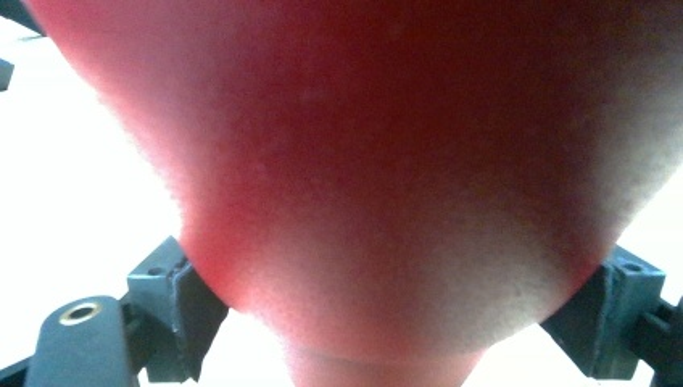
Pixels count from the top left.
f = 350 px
What's the distance to point (37, 292) from the camera position?
[a] 14.1cm
[b] 8.6cm
a
How far does point (503, 370) lie from the point of view of this shot?
[a] 29.3cm
[b] 11.6cm
[c] 18.4cm
b
Work out how far point (530, 368) is from the camera's viewpoint.
[a] 5.9cm
[b] 11.6cm
b
Please tell me the depth of point (682, 203) as seen from the camera.
[a] 9.5cm
[b] 47.5cm
[c] 27.8cm
[d] 16.2cm
d
What's the distance to point (20, 295) from the camera position?
[a] 28.6cm
[b] 14.0cm
b
Could you work out the distance between point (37, 292) and point (503, 370)?
[a] 9.6cm
[b] 18.0cm
[c] 5.2cm
b
